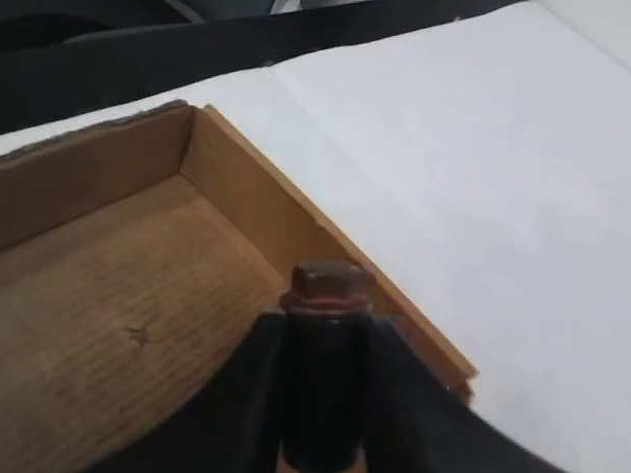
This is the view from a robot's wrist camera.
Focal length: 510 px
- far object the copper bolt at (x=328, y=286) vs the cardboard box at (x=90, y=186): The cardboard box.
- pixel (x=540, y=402) distance to camera: 228 millimeters.
- depth of pixel (x=352, y=204): 263 millimeters.
- lens-to-pixel (x=389, y=253) distance: 252 millimeters.
- extra camera distance pixel (x=337, y=13) compared to pixel (x=80, y=249): 178 millimeters.
- pixel (x=419, y=306) depth from viewpoint: 238 millimeters.
